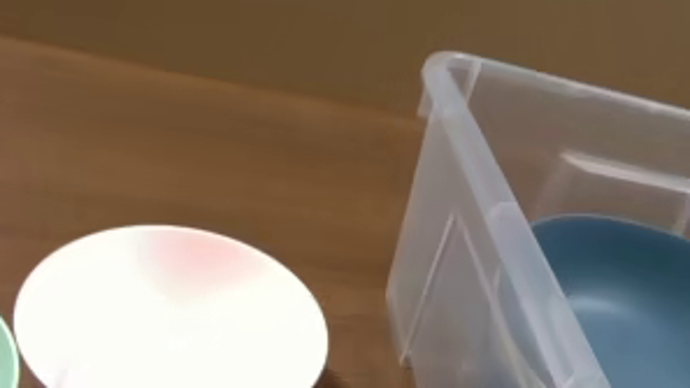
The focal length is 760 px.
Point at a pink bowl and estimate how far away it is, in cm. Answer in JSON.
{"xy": [168, 321], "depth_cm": 34.4}
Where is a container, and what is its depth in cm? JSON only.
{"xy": [544, 145], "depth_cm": 41.5}
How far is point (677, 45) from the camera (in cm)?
65.0
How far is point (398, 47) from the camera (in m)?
0.614
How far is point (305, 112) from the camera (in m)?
0.600
